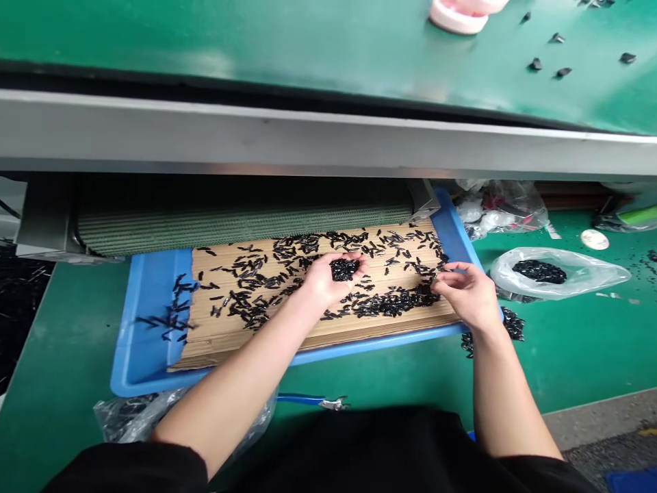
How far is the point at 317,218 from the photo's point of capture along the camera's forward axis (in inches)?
12.49

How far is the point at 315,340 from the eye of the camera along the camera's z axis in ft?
1.137

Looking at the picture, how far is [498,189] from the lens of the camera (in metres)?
0.465

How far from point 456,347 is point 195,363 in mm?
430

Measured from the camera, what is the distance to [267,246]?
17.25 inches

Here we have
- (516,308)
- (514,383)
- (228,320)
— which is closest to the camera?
(514,383)

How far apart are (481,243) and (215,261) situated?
592mm

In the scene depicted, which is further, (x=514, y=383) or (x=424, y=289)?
(x=424, y=289)

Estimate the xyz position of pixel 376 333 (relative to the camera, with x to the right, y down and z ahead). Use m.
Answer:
(0.077, 0.184, 0.345)

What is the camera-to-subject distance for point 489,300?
0.294 m

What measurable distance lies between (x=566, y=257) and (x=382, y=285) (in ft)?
1.195

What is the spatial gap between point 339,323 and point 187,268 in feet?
0.983

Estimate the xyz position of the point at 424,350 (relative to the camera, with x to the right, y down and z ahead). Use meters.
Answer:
(0.179, 0.257, 0.391)

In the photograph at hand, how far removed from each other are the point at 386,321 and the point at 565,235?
23.21 inches

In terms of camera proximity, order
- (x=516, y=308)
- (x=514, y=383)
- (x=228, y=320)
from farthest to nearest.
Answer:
1. (x=516, y=308)
2. (x=228, y=320)
3. (x=514, y=383)

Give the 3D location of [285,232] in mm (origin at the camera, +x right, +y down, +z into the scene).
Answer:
(-61, -26, 330)

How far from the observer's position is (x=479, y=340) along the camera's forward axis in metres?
0.284

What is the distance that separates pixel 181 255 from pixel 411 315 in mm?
441

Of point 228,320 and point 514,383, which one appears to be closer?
point 514,383

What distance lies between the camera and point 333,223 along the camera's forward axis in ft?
1.077

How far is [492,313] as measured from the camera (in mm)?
285

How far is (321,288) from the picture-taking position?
33.3 centimetres
